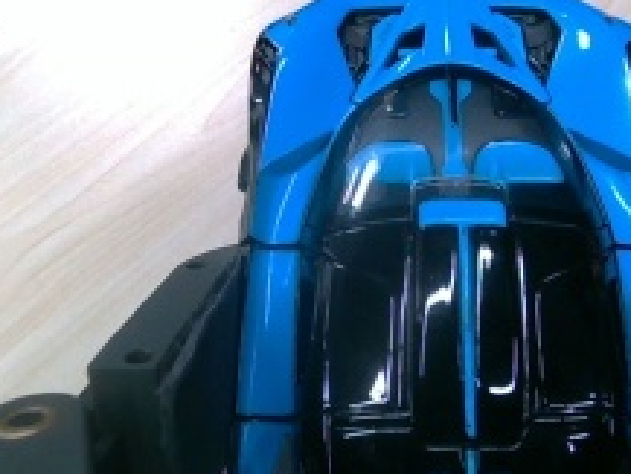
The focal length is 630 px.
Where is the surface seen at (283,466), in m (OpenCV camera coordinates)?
(-0.004, 0.029, 0.079)

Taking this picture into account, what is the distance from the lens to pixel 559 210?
8.1cm

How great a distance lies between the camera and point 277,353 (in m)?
0.08

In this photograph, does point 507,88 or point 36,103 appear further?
point 36,103

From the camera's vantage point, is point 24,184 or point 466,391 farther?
point 24,184

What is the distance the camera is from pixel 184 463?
0.07 meters

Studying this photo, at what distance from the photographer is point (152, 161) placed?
0.792 ft

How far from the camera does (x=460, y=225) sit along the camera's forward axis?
79 mm

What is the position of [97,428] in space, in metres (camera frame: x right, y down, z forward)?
(-0.022, 0.020, 0.067)

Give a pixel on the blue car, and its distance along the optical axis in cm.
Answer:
(457, 277), 7.8 cm

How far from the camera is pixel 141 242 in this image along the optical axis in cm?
22.6

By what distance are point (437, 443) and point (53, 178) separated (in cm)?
20.5

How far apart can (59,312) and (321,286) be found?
0.516 ft

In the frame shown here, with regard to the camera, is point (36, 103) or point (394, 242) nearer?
point (394, 242)

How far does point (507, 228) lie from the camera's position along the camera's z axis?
0.259ft

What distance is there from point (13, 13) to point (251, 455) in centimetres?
26.6

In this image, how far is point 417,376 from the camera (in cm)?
7.7

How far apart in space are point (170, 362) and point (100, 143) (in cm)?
19.6
